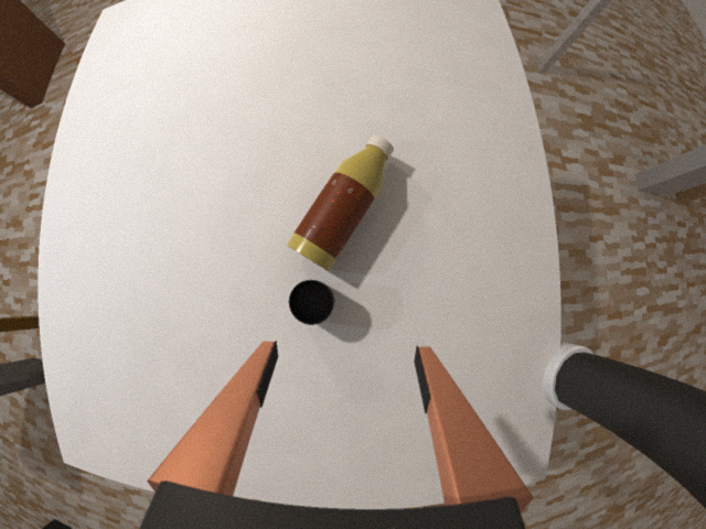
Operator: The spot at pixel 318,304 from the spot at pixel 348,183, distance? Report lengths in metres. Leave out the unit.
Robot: 0.14
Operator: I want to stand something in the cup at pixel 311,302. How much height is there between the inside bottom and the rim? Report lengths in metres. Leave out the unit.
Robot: 0.04
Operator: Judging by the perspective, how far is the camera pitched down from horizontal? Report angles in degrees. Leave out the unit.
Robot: 86
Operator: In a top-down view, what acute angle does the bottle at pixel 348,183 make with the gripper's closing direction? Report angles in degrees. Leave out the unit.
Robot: 60
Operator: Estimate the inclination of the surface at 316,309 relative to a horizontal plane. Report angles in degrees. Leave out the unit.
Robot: 0
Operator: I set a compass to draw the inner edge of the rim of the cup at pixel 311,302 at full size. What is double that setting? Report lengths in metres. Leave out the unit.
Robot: 0.04
